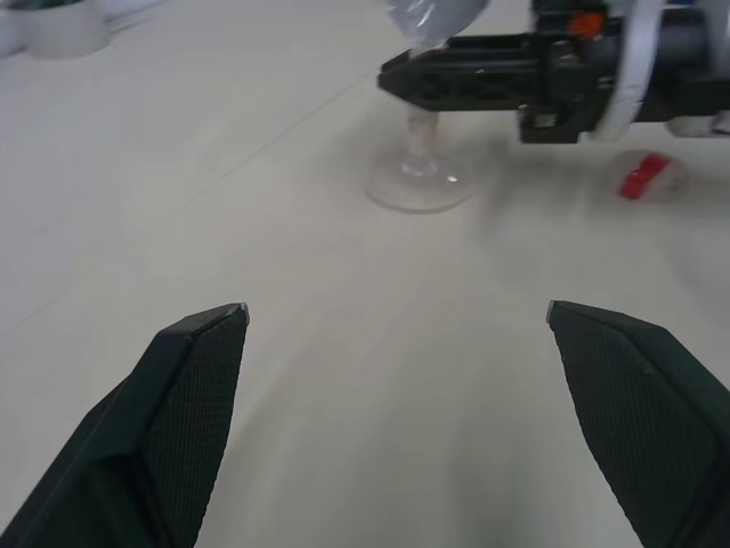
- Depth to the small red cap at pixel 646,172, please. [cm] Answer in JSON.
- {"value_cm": 24.5}
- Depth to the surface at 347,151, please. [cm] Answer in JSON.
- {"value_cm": 29.6}
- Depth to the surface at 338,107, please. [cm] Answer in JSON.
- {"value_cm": 34.4}
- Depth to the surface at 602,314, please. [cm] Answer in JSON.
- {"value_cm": 8.7}
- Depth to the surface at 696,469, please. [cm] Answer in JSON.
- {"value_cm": 6.0}
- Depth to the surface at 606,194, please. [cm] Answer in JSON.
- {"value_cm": 25.0}
